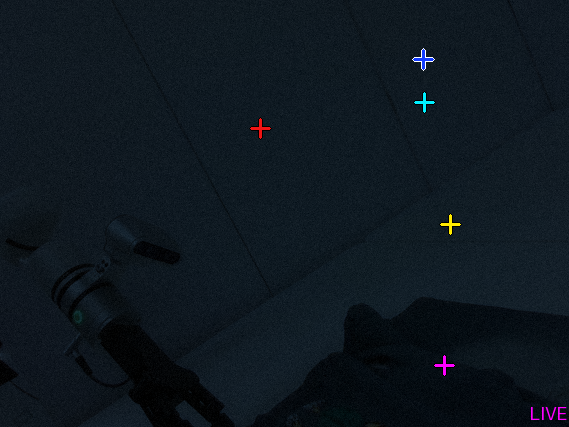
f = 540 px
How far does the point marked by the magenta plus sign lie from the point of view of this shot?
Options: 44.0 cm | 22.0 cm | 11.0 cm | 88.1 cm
44.0 cm
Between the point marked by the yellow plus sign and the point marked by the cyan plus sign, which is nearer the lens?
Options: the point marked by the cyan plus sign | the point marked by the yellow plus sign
the point marked by the yellow plus sign
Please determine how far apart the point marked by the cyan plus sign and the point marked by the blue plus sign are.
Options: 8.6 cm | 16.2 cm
8.6 cm
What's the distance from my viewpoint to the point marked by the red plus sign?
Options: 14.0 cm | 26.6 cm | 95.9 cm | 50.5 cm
95.9 cm
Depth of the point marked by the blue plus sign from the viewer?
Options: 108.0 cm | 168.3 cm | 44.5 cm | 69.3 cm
108.0 cm
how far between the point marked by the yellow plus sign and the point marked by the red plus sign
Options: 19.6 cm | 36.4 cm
36.4 cm
